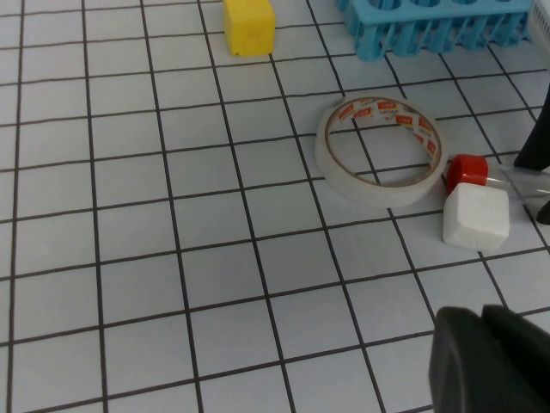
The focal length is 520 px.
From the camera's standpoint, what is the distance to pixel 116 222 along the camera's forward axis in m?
0.352

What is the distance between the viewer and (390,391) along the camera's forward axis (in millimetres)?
306

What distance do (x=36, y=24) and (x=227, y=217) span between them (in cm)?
25.6

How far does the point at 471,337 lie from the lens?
9.7 cm

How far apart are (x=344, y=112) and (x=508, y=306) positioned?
184 millimetres

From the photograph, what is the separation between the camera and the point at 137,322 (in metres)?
0.315

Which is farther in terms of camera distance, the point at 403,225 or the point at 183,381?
the point at 403,225

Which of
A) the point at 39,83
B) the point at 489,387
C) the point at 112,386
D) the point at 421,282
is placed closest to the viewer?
the point at 489,387

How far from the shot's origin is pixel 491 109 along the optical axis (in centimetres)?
44.6

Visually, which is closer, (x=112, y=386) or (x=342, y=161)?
(x=112, y=386)

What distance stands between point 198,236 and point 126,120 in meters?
0.118

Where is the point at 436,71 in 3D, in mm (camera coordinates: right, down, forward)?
(142, -125, 467)

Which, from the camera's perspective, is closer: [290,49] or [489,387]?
[489,387]

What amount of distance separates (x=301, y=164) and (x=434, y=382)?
0.947ft

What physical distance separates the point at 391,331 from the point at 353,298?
3.0 centimetres

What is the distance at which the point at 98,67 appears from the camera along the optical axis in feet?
1.417

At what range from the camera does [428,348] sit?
323mm

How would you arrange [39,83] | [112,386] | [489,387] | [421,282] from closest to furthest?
1. [489,387]
2. [112,386]
3. [421,282]
4. [39,83]

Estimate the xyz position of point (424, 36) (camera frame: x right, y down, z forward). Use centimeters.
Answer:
(12.9, -15.4, 46.1)

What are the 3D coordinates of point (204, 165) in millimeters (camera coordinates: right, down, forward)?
(-54, -35, 385)

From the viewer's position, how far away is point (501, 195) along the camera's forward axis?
14.23 inches

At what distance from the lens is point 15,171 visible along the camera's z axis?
367 mm

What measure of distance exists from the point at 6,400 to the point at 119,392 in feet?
0.195
